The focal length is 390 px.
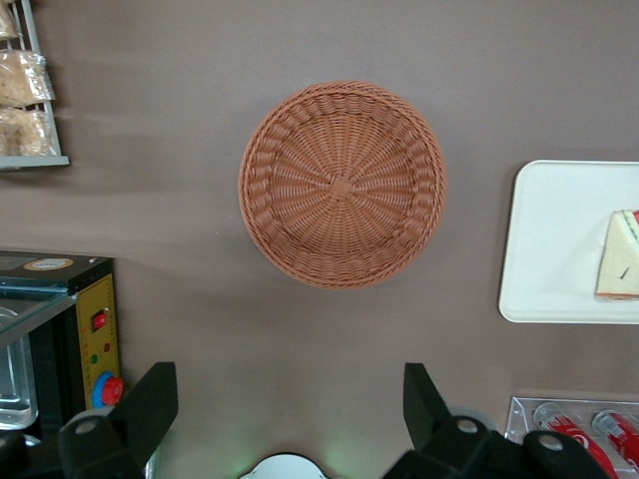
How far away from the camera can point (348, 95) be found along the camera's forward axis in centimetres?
52.0

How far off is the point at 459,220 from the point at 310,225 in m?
0.236

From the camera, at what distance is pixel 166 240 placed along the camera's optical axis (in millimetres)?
622

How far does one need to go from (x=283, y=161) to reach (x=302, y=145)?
0.037m

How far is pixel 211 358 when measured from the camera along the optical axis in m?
0.671

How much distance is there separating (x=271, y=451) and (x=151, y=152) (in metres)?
0.569

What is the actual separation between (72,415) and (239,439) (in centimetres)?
28.0

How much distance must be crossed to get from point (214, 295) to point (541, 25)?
0.637 meters

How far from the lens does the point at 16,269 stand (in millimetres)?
549

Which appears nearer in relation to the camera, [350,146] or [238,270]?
[350,146]

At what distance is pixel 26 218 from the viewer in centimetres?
61.5

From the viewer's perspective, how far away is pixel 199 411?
69.6 centimetres

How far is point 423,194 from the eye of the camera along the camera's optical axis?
0.569m

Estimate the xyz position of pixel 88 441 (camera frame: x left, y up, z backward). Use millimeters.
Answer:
(60, -51, -99)

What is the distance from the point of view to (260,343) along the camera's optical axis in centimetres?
66.3

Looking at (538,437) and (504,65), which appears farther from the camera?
(504,65)

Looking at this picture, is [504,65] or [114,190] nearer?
[504,65]

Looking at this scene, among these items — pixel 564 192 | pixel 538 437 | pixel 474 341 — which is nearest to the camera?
pixel 538 437

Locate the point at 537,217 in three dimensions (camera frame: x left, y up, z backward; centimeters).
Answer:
(-33.9, 4.4, -60.7)

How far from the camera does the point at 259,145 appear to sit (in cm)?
53.6

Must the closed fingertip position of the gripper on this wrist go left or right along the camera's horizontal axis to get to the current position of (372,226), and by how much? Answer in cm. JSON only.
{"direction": "right", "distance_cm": 9.0}

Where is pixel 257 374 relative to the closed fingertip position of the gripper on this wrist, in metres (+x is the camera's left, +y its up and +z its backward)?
(0.102, -0.176, -0.514)

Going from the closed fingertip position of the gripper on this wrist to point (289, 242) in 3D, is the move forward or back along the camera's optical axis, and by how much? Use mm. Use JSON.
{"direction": "forward", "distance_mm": 435}

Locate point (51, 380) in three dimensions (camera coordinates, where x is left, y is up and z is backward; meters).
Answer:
(0.378, -0.190, -0.537)

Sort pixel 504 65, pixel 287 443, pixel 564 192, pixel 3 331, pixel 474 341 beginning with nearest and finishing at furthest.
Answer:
pixel 3 331
pixel 504 65
pixel 564 192
pixel 474 341
pixel 287 443

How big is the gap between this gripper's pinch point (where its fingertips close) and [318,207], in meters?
0.444

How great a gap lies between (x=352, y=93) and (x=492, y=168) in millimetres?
248
